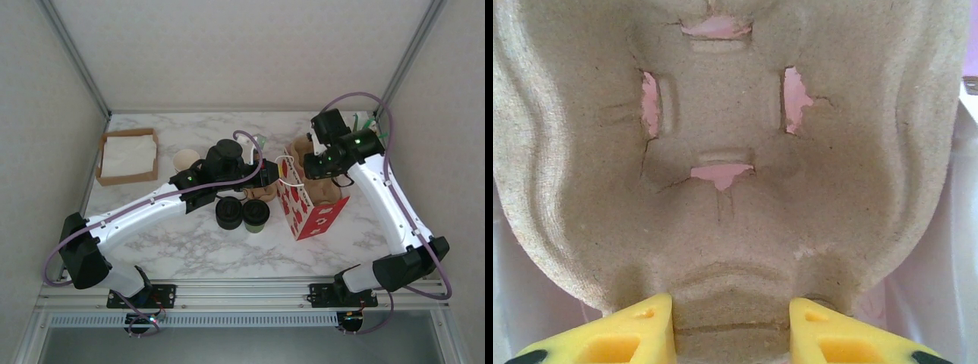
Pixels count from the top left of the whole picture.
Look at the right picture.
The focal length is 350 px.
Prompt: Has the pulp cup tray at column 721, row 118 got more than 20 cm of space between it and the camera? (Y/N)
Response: N

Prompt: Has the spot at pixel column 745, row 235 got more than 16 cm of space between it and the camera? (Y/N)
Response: N

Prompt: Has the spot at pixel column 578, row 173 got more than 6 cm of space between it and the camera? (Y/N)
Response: Y

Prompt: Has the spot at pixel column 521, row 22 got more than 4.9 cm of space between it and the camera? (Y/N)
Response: Y

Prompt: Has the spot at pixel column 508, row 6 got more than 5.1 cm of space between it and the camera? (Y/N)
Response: Y

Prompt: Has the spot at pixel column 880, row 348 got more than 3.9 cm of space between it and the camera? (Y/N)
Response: Y

